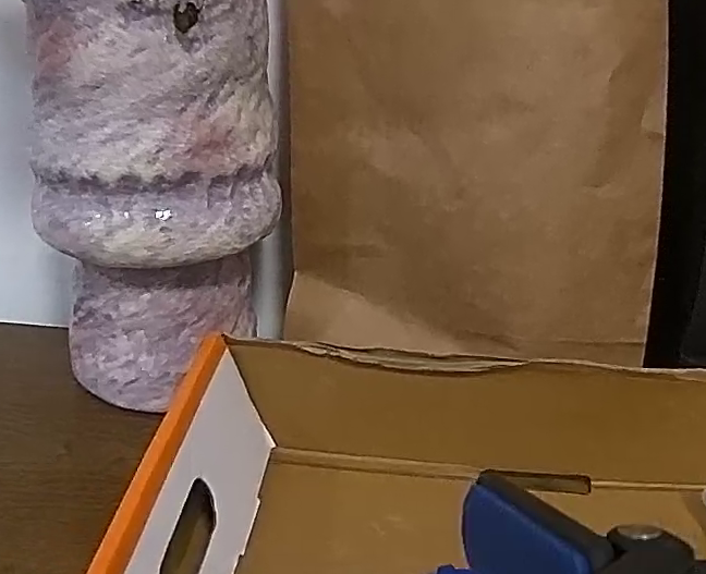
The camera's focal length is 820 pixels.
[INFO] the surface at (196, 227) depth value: 38.5 cm
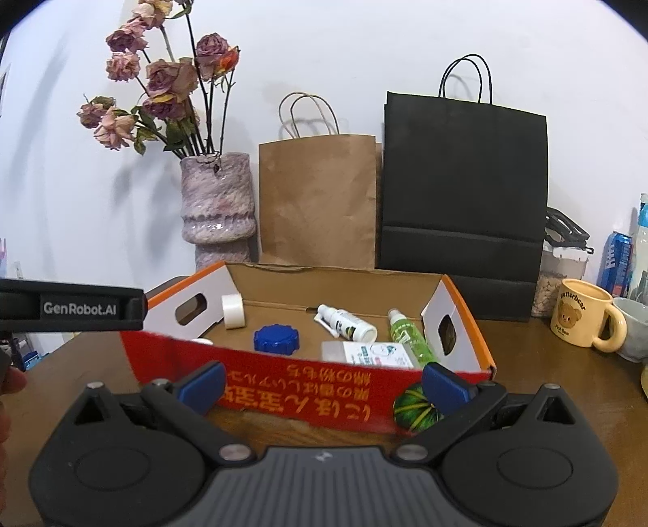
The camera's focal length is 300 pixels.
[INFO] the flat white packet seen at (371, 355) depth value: 25.5 cm
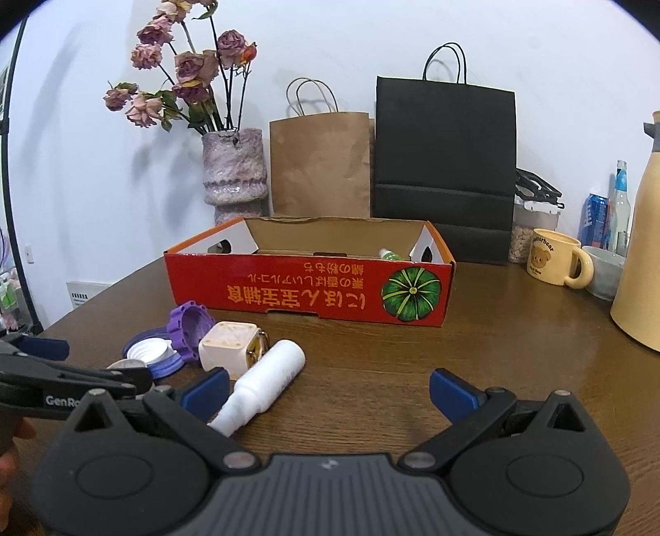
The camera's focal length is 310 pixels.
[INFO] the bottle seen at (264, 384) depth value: 20.1 cm
